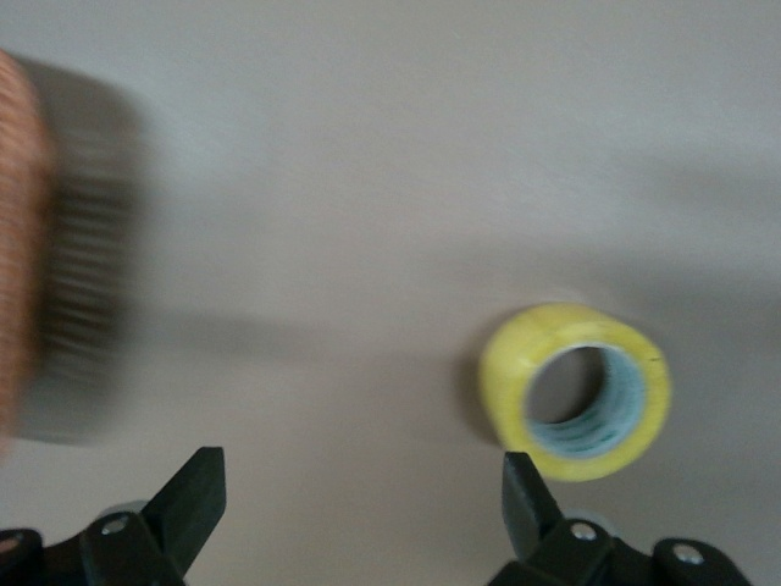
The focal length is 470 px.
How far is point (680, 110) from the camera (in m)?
0.306
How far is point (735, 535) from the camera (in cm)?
37.3
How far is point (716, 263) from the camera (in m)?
0.328
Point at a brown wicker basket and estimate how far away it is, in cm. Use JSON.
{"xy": [26, 147], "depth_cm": 23.2}
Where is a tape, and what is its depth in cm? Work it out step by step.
Position in the image: (590, 446)
Endpoints: (494, 335), (649, 444)
Apparent size = √((649 - 494)² + (444 - 335)²) = 189 px
Actual size ≈ 12.3 cm
Distance from the camera = focal length × actual size / apparent size = 470 × 12.3 / 189 = 30.6 cm
